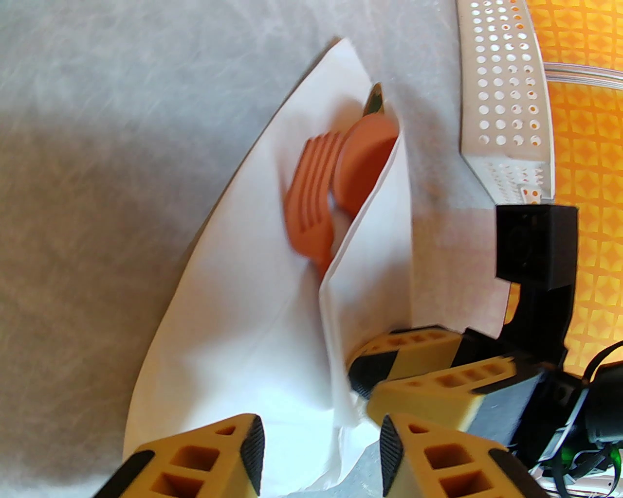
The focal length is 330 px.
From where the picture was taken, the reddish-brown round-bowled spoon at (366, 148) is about 132 mm away.
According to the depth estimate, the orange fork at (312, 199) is 120 mm from the camera.
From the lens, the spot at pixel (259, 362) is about 116 mm away.
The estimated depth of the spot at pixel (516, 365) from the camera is 114 mm.
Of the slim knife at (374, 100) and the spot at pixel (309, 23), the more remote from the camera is the slim knife at (374, 100).
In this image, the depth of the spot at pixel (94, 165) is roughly 66 mm.
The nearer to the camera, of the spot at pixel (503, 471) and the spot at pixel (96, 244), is the spot at pixel (503, 471).
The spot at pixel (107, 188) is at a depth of 70 mm.
